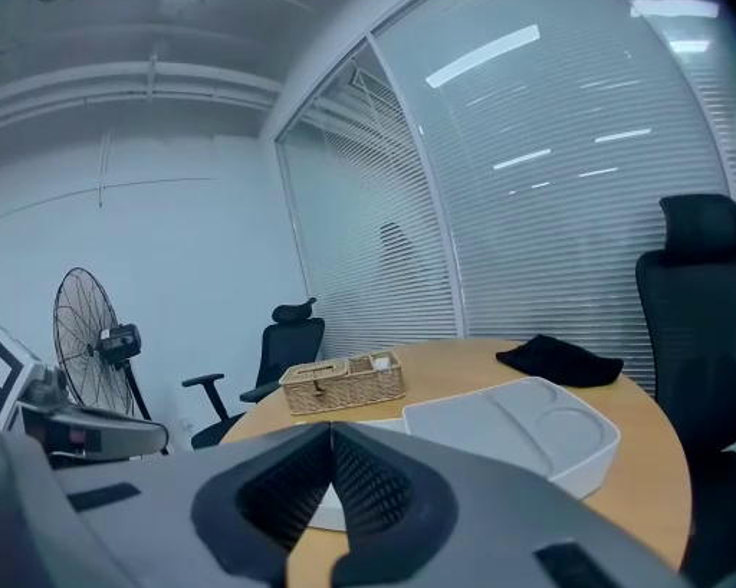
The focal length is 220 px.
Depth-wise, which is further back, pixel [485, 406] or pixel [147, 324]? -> Pixel [147, 324].
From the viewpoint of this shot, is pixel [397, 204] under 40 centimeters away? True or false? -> False.
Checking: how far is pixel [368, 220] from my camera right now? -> ~110.0 centimeters.
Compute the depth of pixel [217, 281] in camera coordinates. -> ~125.3 centimeters.
